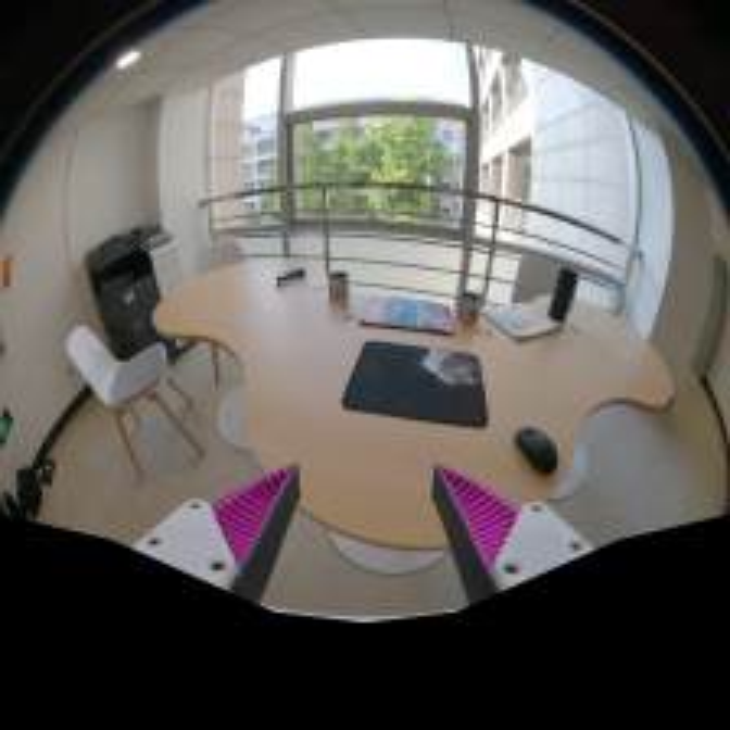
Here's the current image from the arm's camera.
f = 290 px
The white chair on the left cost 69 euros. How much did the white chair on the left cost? It cost 69 euros.
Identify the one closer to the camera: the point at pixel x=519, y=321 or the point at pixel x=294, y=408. The point at pixel x=294, y=408
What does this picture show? A wide fisheye view of an office shows a curvy wooden table with various items on it, chairs around it, a large window behind, and two gripper fingers in the foreground.
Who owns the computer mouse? The photo doesn't show who owns the mouse, so I can't tell.
